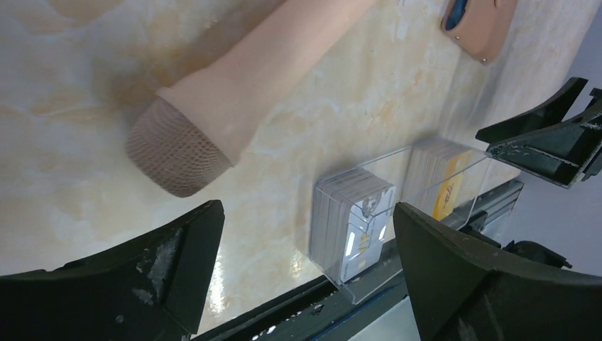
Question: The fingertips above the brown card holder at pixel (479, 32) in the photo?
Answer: No

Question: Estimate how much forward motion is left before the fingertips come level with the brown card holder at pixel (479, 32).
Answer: 20.7 cm

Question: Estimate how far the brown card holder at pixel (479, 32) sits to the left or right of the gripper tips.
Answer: Right by 16.6 cm

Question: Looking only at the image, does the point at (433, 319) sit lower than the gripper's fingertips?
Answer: Yes

